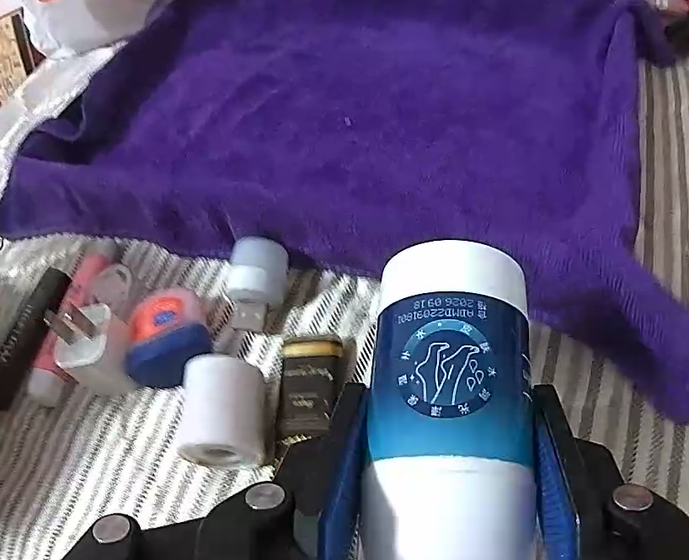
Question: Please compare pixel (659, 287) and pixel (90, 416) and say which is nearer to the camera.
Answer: Pixel (659, 287)

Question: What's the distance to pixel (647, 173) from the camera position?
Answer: 0.202 metres

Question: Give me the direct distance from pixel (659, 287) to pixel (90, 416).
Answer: 0.220 metres

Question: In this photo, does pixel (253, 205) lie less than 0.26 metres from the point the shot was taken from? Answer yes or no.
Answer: Yes

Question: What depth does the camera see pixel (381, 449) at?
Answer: 0.096 metres

